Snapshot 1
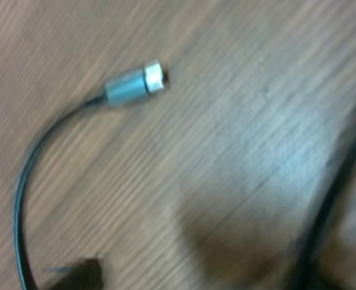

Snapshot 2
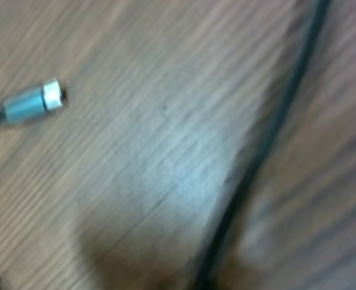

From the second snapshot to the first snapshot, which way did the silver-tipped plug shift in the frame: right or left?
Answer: Right
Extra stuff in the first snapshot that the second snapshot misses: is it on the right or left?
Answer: Left
